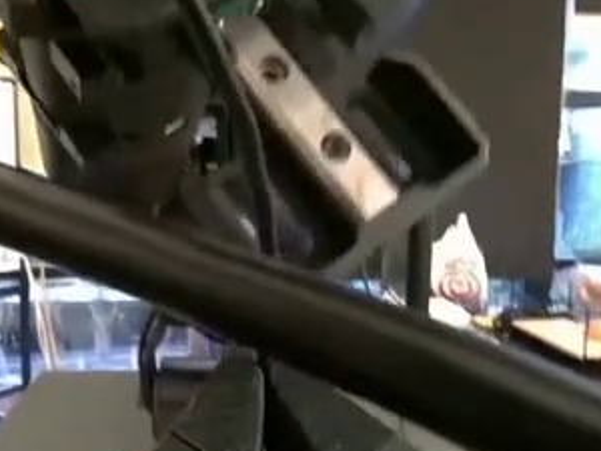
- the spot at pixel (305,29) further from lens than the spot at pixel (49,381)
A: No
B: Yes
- A
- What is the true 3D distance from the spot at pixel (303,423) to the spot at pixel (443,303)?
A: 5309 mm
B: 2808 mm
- B
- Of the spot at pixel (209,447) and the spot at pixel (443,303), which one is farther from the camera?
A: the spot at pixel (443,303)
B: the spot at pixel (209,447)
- A
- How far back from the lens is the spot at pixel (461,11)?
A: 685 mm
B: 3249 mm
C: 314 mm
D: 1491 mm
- B
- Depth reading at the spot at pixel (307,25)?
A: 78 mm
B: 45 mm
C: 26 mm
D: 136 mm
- D
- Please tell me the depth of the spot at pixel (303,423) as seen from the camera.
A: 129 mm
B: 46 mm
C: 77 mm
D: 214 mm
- C
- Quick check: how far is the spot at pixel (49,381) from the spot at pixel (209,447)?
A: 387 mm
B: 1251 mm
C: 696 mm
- B
